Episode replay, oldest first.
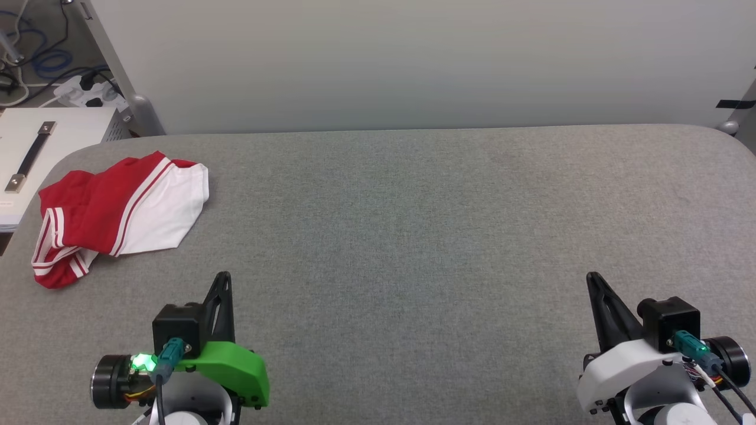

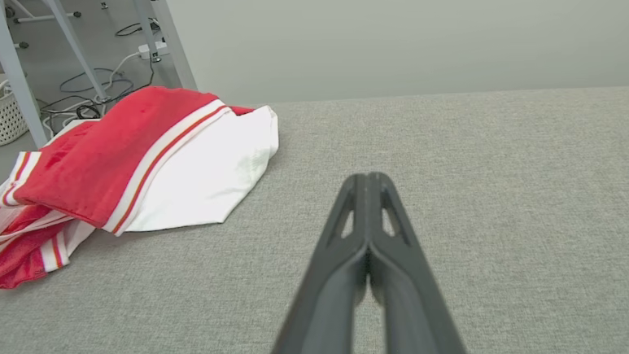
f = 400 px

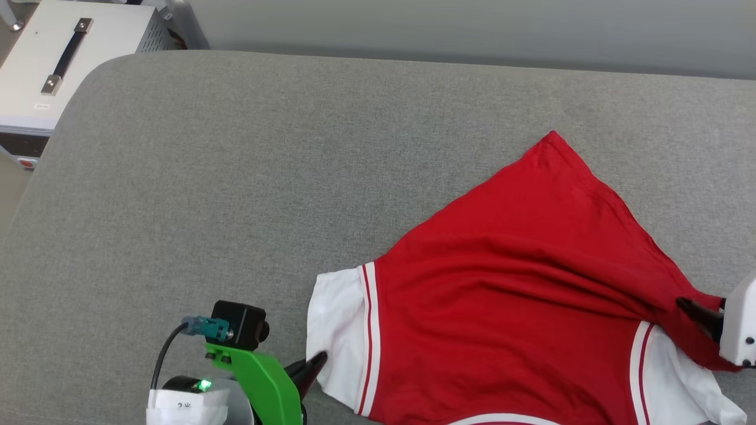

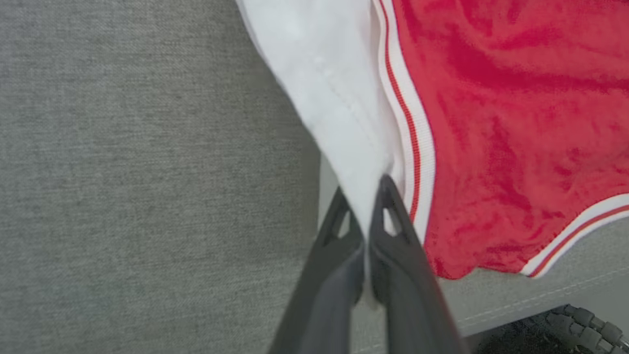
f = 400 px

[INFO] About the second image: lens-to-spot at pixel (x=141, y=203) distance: 32.3 centimetres
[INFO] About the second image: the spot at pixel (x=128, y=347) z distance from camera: 25.6 centimetres
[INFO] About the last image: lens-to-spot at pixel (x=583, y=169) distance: 20.3 centimetres
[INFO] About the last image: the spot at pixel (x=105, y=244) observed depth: 15.1 centimetres
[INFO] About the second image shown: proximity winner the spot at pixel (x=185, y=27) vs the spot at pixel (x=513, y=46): the spot at pixel (x=513, y=46)
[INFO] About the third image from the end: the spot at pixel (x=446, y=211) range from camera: 29.1 centimetres
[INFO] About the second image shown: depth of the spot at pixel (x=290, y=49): 68.7 centimetres
